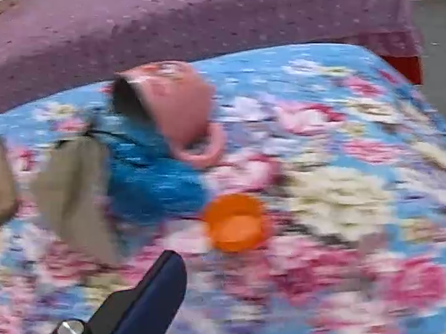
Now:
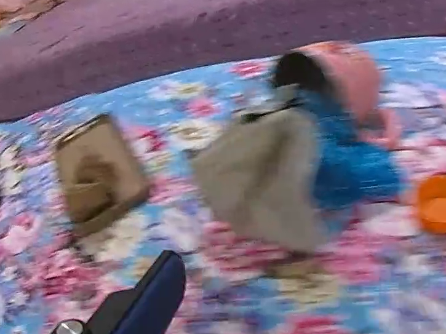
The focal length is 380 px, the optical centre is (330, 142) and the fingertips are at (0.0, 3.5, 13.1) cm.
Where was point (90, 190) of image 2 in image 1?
out of view
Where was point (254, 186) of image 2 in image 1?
[66, 205]
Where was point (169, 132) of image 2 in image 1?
[41, 152]
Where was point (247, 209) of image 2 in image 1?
[65, 226]
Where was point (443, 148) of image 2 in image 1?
[259, 163]
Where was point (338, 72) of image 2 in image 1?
[150, 95]
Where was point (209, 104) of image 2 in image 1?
[74, 125]
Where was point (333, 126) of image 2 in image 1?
[138, 148]
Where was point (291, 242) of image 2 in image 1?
[99, 255]
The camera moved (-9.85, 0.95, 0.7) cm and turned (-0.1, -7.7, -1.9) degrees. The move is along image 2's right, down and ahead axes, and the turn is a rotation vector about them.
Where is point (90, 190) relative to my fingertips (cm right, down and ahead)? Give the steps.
In image 1: out of view, so can't triangulate
Estimated depth ≈ 22.8 cm
Right of the camera ≈ -17.0 cm
Down from the camera ≈ 3.4 cm
Offset = (right, down, depth) - fingertips = (-17.0, 3.4, 22.8) - (0.0, 3.5, 13.1) = (-17.0, -0.1, 9.7) cm
Would the fingertips close on that exact spot? no
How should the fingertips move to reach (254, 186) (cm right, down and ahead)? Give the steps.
In image 1: (66, 205)
Lens distortion: too large to triangulate
Estimated depth ≈ 21.3 cm
Right of the camera = (x - centre x) * depth / focal length = (254 - 330) * 21.3 / 380 = -4.3 cm
Down from the camera = (y - centre y) * depth / focal length = (186 - 142) * 21.3 / 380 = 2.5 cm
Offset = (right, down, depth) - fingertips = (-4.3, 2.5, 21.3) - (0.0, 3.5, 13.1) = (-4.3, -1.0, 8.2) cm
Would the fingertips close on that exact spot? no
